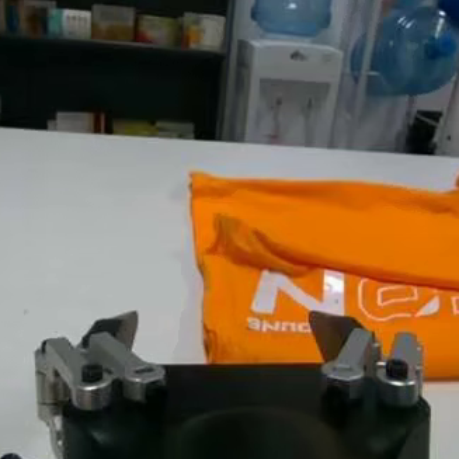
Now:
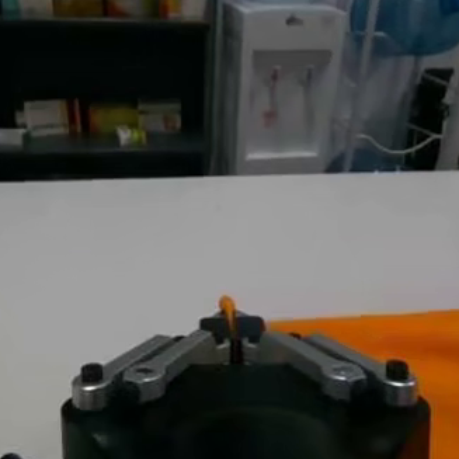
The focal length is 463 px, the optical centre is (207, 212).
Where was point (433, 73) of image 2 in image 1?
[424, 114]
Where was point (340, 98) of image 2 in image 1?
[339, 132]
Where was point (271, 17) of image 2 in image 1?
[278, 51]
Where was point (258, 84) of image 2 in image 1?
[264, 109]
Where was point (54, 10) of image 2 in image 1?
[91, 34]
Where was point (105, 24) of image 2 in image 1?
[135, 48]
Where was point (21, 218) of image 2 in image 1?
[70, 149]
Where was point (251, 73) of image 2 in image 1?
[258, 98]
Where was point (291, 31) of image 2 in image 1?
[294, 64]
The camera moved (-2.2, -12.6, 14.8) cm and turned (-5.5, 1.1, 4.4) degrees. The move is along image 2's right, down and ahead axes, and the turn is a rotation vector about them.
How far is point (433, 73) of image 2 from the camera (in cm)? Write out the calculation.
Same point in image 1: (424, 114)
Lens distortion: small
With the camera's turn undone = (424, 114) rotated by (5.5, -1.1, -4.4) degrees = (409, 51)
Parallax in x = 409 - 433 = -24 px
Pixels from centre = 409 - 207 = 202 px
Depth = (focal length * move right - pixels from centre * move ahead) / parallax = (463 * (-2.2) - 202 * 14.8) / (-24) = (-1018.6 - 2989.6) / (-24) = -4008.2 / (-24) = 167.0 cm
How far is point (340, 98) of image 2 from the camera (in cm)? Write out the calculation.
Same point in image 1: (339, 132)
Lens distortion: small
With the camera's turn undone = (339, 132) rotated by (5.5, -1.1, -4.4) degrees = (324, 76)
Parallax in y = 76 - 98 = -22 px
Pixels from centre = 76 - 212 = -136 px
Depth = (focal length * move down - pixels from centre * move ahead) / parallax = (463 * (-12.6) - (-136) * 14.8) / (-22) = (-5833.8 - (-2012.8)) / (-22) = -3821 / (-22) = 173.7 cm
